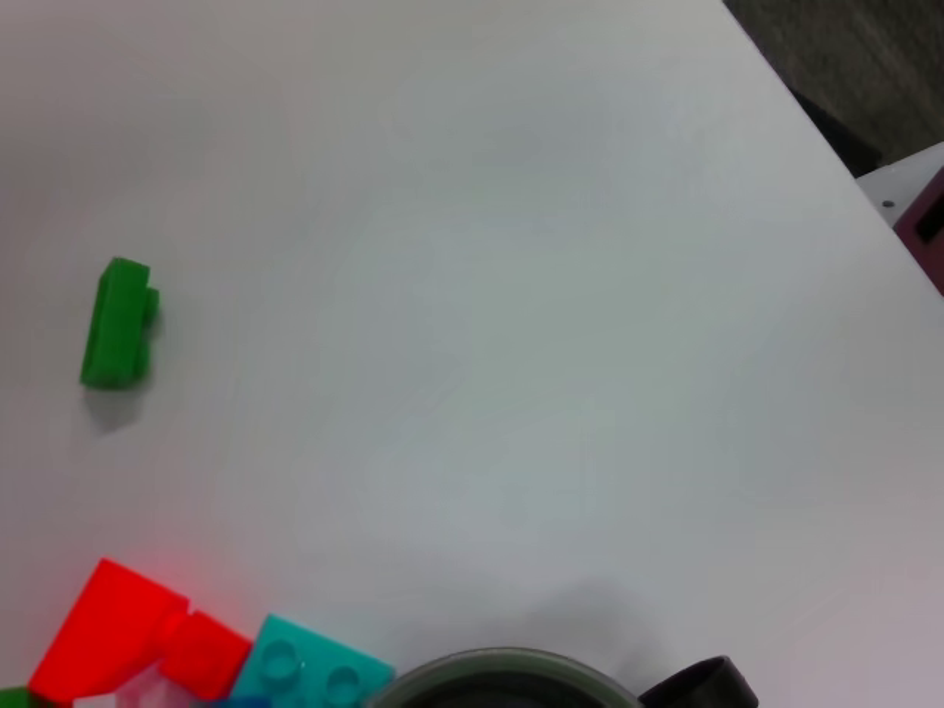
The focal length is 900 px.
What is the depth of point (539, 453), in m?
0.23
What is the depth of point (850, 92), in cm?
118.2
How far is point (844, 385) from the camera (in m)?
0.23
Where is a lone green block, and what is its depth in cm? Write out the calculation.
Position in the image: (118, 322)
Endpoints: (111, 390), (135, 261)
Size in pixels = sqrt((135 - 111)^2 + (390 - 261)^2) = 131 px
True size: about 3.4 cm
Distance = focal length * true size / size in pixels = 900 * 3.4 / 131 = 23.4 cm
